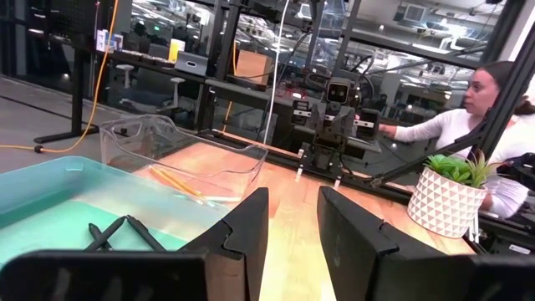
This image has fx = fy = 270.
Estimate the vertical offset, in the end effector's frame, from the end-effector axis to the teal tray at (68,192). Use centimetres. Down: 12.8 centimetres.
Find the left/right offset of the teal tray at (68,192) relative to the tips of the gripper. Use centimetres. Left: 30.0 centimetres.
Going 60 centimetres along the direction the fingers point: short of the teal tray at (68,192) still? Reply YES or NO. NO.
